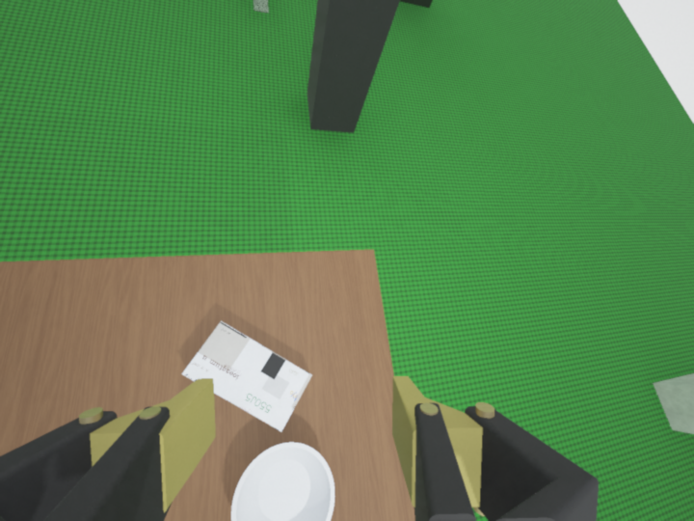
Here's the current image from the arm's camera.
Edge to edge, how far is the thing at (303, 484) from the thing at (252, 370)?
Around 1.2 cm
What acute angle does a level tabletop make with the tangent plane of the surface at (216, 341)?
Around 0°
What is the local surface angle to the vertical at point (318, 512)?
Around 37°
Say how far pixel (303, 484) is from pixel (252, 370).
Around 15.3 cm
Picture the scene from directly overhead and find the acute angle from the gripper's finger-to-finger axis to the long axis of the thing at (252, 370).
Around 29°
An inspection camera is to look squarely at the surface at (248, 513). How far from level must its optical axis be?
Around 40°
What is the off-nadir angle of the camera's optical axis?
Around 23°
